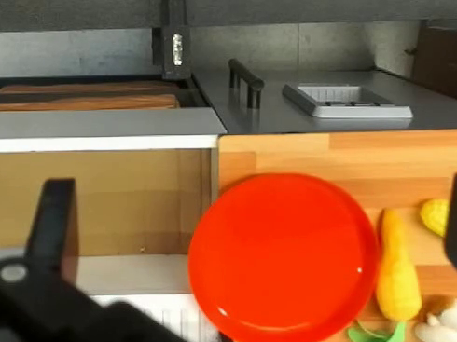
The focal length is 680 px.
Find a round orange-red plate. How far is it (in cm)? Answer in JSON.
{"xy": [283, 256], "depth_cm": 68.1}
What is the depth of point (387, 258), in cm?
66.7
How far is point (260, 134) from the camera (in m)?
0.677
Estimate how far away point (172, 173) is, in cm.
77.1
